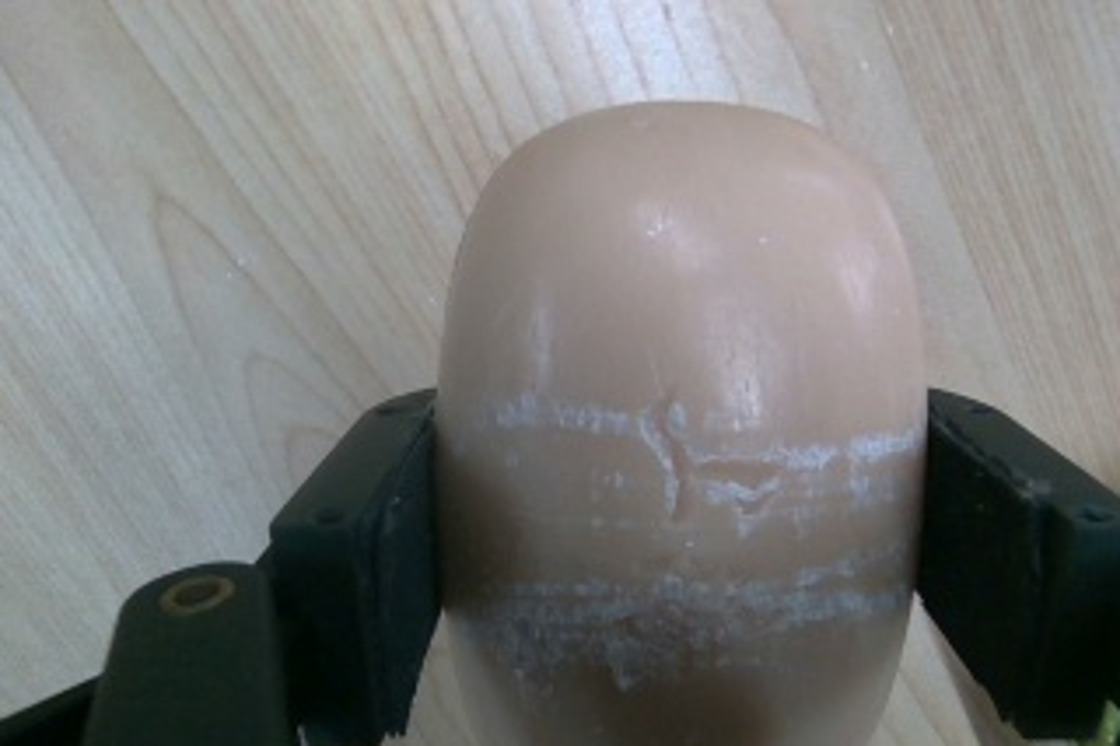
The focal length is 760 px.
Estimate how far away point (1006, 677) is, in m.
0.08
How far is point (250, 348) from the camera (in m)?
0.14
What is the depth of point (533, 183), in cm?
7.7
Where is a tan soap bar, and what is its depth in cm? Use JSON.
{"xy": [680, 394], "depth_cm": 7.3}
